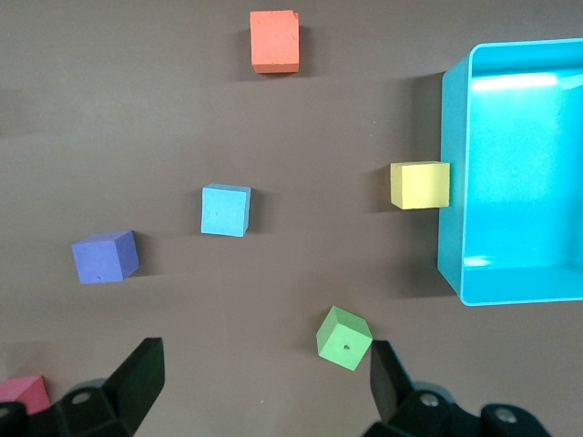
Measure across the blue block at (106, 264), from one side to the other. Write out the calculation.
Actual size ≈ 7.0 cm
Edge pixels: (101, 234), (109, 281)
Apparent size = √((109 - 101)² + (281 - 234)²) = 48 px
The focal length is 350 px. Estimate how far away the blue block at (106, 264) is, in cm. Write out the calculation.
Distance from the camera = focal length · actual size / apparent size = 350 · 7.0 / 48 = 51.0 cm
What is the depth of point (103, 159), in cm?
52.2
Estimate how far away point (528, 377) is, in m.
0.600
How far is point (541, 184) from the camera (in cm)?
52.7
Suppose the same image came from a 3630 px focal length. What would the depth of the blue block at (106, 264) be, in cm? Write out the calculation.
Distance from the camera = focal length · actual size / apparent size = 3630 · 7.0 / 48 = 529.4 cm
